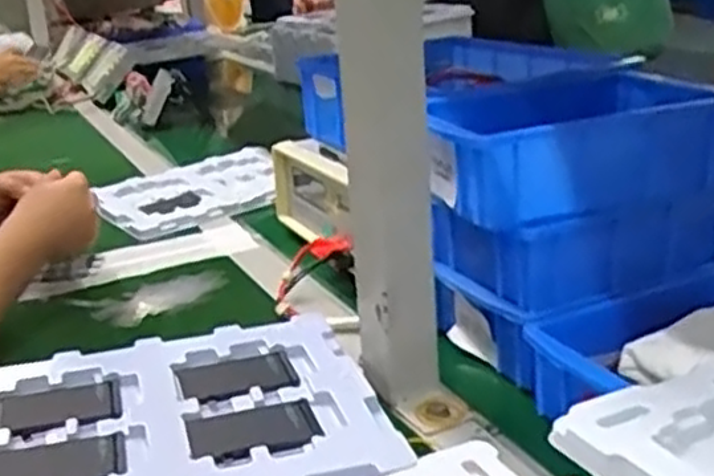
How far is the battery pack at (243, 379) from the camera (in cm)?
62.2
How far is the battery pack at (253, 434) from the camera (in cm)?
55.2
